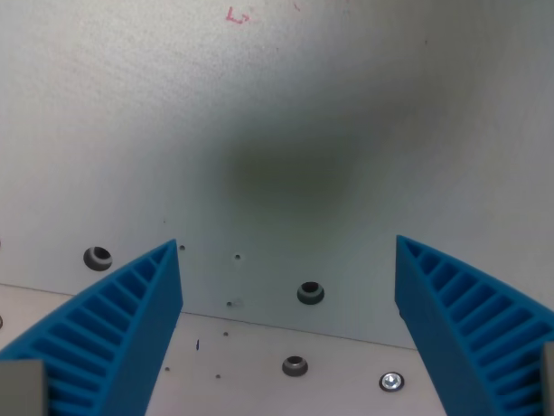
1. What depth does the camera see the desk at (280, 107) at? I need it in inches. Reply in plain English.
The depth is 12.3 inches.
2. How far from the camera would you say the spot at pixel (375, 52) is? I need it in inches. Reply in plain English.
11.8 inches.
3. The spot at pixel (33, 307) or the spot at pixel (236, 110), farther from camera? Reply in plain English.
My answer is the spot at pixel (33, 307).
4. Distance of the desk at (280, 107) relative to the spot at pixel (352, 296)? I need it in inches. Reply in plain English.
My estimate is 5.3 inches.
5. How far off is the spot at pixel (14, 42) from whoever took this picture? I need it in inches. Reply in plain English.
11.8 inches, roughly.
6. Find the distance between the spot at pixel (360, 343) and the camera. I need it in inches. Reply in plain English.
Approximately 14.9 inches.
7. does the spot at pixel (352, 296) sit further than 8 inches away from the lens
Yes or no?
Yes
